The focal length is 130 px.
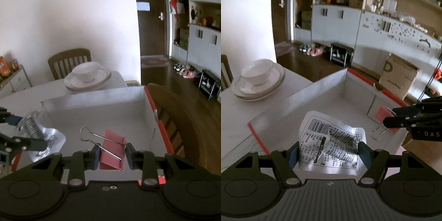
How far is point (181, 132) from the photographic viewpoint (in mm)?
328

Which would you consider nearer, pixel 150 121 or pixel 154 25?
pixel 150 121

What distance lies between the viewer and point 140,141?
30.3 cm

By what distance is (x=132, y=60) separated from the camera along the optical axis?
1258mm

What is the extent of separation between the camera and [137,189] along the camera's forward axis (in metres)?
0.050

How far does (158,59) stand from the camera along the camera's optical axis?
2.616 metres

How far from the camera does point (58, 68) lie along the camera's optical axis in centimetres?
120.0

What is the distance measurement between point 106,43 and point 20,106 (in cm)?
95.9

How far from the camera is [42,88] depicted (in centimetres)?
61.3

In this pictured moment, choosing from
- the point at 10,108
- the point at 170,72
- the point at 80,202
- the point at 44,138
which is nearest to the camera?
the point at 80,202

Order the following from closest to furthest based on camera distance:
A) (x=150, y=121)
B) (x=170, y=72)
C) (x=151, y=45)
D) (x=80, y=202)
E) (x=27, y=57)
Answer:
1. (x=80, y=202)
2. (x=150, y=121)
3. (x=27, y=57)
4. (x=170, y=72)
5. (x=151, y=45)

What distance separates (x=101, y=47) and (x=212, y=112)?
154.7 cm

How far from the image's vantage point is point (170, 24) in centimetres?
206.3

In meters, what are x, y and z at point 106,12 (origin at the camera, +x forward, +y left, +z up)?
(0.900, 0.040, 0.900)

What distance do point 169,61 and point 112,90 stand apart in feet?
9.178

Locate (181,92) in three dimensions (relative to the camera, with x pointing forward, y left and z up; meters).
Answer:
(1.647, -1.048, 0.270)

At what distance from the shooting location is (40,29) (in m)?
0.911

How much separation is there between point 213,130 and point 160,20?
250.5cm

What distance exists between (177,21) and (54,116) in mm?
2978

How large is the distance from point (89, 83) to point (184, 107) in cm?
35.7

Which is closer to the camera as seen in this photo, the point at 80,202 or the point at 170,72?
the point at 80,202

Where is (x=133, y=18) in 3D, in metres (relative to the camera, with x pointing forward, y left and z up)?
(0.951, -0.209, 0.871)
